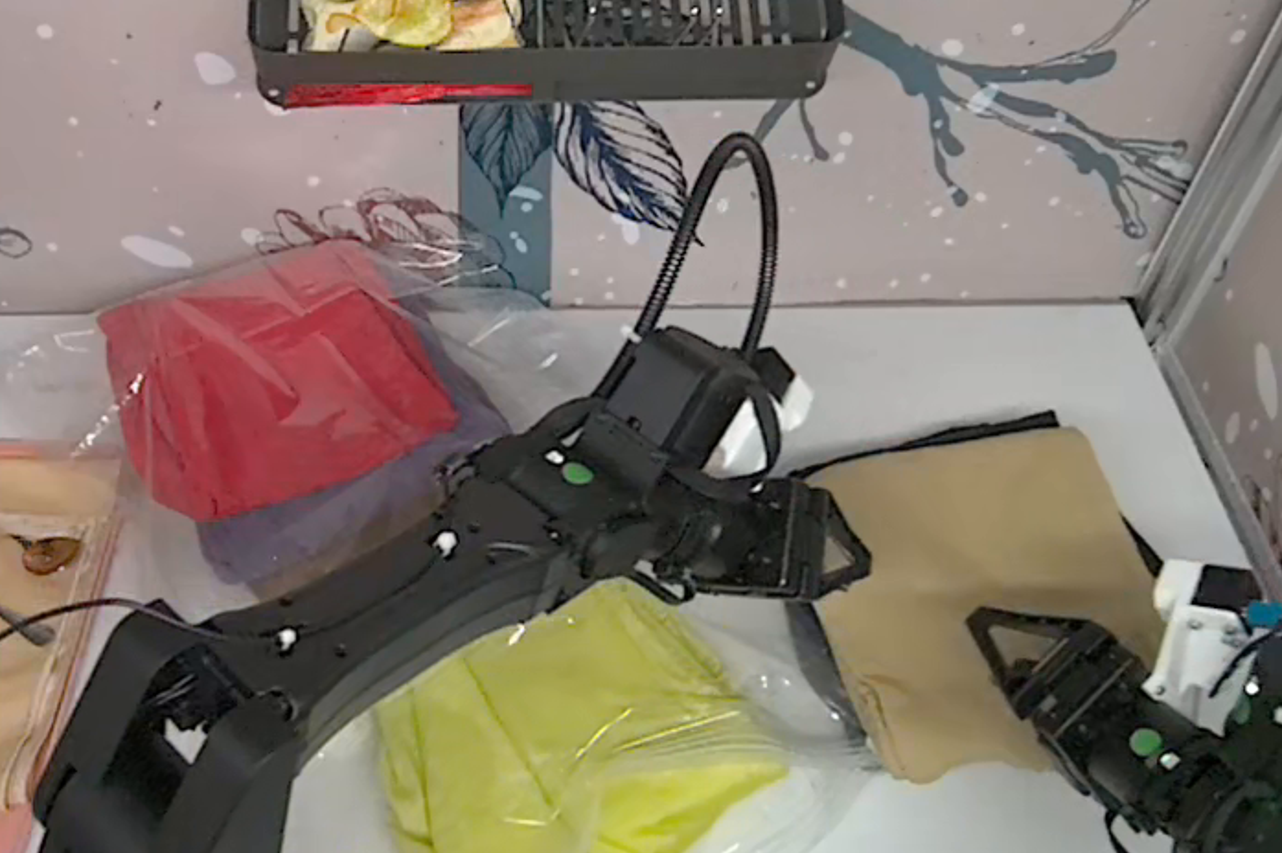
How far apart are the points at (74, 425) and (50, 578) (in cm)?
12.0
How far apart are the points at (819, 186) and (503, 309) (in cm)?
30.5
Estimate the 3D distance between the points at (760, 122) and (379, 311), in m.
0.37
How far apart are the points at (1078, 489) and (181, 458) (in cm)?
67.4
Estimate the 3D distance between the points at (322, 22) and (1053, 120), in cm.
66.2
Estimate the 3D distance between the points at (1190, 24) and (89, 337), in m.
0.94
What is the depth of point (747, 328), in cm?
79.1
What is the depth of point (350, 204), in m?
1.21
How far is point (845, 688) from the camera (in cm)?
93.4
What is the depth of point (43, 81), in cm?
109.2
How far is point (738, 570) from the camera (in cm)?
76.9
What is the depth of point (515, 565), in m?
0.62
